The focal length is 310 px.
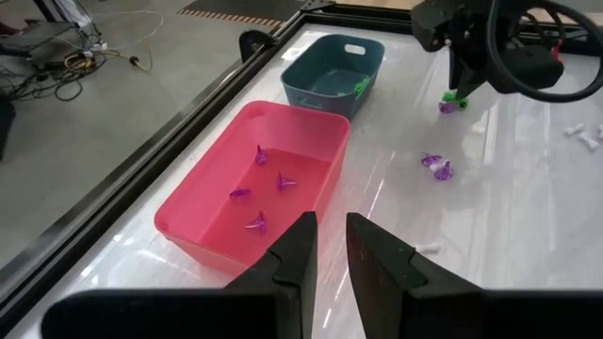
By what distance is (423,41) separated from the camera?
314mm

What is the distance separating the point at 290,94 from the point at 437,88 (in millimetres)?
227

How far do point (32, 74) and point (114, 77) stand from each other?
0.65 meters

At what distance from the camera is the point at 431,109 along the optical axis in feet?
1.39

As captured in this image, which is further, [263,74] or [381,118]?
[263,74]

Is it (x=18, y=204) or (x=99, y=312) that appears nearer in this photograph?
(x=99, y=312)

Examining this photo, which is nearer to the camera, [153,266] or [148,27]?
[153,266]

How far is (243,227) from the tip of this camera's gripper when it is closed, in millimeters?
224

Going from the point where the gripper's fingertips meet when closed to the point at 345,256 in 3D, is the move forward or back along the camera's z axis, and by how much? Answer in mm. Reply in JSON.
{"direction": "forward", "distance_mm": 181}

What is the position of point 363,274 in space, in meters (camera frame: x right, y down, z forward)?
(0.016, 0.028, 0.084)

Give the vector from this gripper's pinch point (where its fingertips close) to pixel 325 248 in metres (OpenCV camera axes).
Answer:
(0.011, 0.055, 0.188)

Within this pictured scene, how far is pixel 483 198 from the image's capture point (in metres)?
0.32

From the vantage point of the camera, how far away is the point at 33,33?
243.5cm

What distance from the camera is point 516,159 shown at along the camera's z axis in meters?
0.35

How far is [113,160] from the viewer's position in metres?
1.66

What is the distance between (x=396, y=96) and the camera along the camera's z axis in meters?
0.45

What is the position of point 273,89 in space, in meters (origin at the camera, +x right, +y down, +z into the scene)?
(-0.048, -0.131, 0.486)

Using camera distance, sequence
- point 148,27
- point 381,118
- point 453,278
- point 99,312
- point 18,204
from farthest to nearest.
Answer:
1. point 148,27
2. point 18,204
3. point 381,118
4. point 453,278
5. point 99,312

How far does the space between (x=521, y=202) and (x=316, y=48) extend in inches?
13.11

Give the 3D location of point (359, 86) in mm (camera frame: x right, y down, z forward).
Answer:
(81, -127, 449)

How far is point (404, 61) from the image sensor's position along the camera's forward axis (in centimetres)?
50.8

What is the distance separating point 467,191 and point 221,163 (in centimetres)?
26.6

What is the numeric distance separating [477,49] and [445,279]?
33.7 cm

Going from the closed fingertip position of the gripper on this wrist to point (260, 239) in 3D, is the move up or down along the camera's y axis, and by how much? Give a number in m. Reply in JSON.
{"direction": "down", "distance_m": 0.049}

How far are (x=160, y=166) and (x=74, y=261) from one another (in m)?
0.13

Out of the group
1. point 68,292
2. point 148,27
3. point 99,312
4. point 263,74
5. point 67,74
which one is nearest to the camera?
point 99,312

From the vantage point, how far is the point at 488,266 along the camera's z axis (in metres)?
0.27
